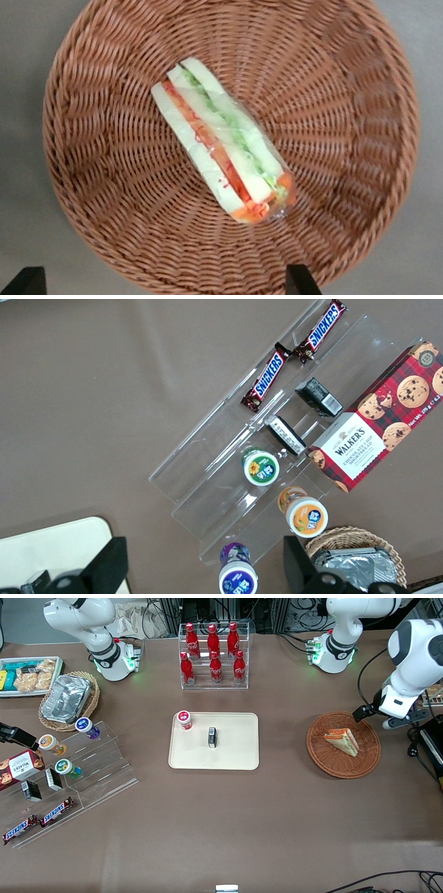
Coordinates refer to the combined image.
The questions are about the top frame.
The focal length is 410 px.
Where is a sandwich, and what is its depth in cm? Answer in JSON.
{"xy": [226, 149], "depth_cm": 26.7}
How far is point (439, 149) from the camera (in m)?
0.372
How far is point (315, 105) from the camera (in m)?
0.349
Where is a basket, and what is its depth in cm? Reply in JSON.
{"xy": [110, 193], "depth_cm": 36.3}
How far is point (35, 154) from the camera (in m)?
0.380
